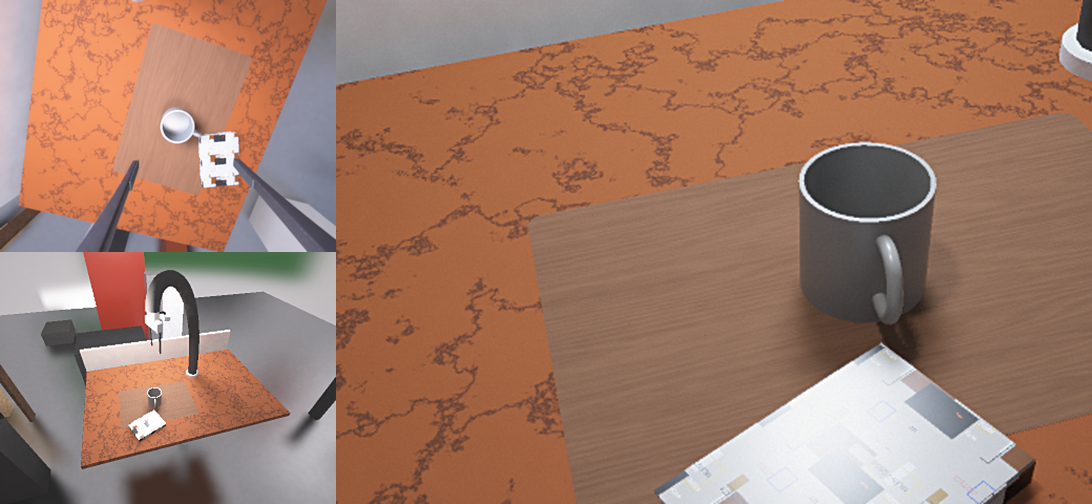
Measured point to point, the mug at <178, 125> and the book at <219, 159> are 0.17m apart.
The camera sees the book at <219, 159> at a depth of 0.53m.
The camera's distance to the point at <54, 37> comes out to 0.48m.
The camera sees the point at <231, 150> at a depth of 0.53m.
The distance between the lens and the mug at <178, 125> is 0.53m.
Between the point at <319, 174> and the point at <216, 127>, the more distant from the lens is the point at <319, 174>.
In the real scene, the point at <252, 78> and the point at <216, 127> are separated by 0.18m, point to point.
The extra depth of the point at <275, 220> over the point at <225, 139> is 0.83m.
